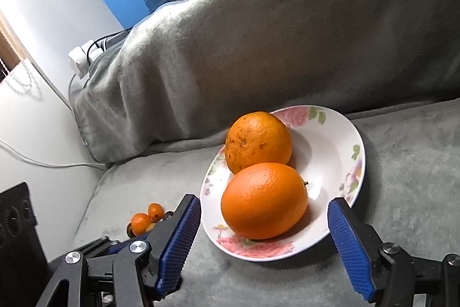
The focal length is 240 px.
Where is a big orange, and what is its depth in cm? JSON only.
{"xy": [265, 199], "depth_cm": 17.3}
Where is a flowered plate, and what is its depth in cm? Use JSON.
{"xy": [327, 145], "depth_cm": 23.6}
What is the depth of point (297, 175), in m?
0.188
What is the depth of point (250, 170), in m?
0.194
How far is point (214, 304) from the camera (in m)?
0.184
